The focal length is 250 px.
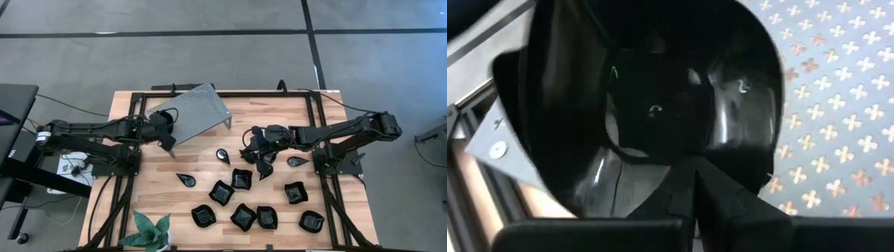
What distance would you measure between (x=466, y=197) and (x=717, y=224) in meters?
0.320

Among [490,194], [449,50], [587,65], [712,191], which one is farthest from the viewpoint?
[449,50]

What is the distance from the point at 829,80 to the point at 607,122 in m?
0.120

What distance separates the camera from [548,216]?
0.851ft

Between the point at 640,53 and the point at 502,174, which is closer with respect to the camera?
the point at 640,53

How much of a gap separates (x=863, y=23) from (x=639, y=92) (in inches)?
4.95

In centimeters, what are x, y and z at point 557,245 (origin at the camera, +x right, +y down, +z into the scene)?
(-1.7, 1.8, 3.6)

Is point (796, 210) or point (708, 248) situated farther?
point (796, 210)

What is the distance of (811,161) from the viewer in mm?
111

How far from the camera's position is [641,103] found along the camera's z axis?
143 millimetres

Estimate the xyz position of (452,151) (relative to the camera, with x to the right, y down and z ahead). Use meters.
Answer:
(-0.266, 0.031, 0.297)

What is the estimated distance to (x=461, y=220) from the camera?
0.259m

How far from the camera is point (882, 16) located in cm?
12.7

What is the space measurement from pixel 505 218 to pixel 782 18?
0.307 metres

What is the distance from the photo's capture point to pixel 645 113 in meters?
0.141

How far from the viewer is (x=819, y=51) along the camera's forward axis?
0.127 meters

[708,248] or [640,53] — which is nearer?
[708,248]

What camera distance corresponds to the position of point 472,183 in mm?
278

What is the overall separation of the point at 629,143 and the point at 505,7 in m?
0.366

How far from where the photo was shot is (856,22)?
5.07 inches

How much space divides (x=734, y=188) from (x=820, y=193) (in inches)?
2.25

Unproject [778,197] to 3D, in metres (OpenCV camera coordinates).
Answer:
(0.048, 0.032, 0.110)

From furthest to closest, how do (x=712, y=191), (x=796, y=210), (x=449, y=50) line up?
(x=449, y=50) > (x=796, y=210) > (x=712, y=191)
